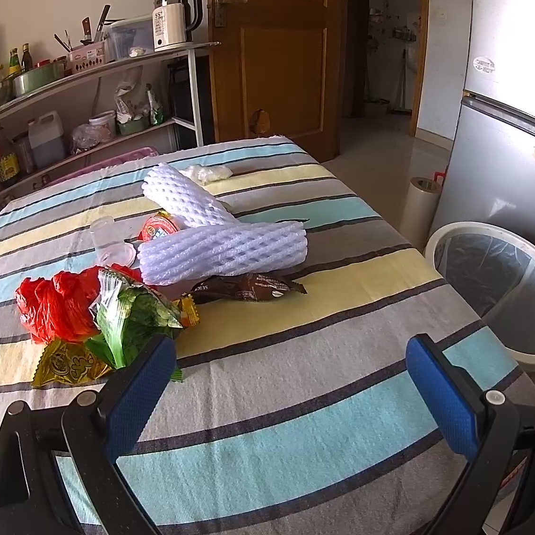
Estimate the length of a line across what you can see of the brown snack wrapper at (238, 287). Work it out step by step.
Physical size ≈ 8.2 cm
Opposite edges: (191, 289), (303, 286)
Size in pixels = √((303 - 191)² + (289 - 286)²) = 112 px
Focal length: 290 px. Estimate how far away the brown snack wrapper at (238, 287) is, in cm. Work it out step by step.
Depth = focal length × physical size / size in pixels = 290 × 8.2 / 112 = 21.2 cm
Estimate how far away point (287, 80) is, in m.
1.233
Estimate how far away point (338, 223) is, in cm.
28.6
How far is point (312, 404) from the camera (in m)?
0.148
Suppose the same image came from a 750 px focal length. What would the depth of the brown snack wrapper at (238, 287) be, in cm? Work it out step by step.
Depth = focal length × physical size / size in pixels = 750 × 8.2 / 112 = 54.9 cm
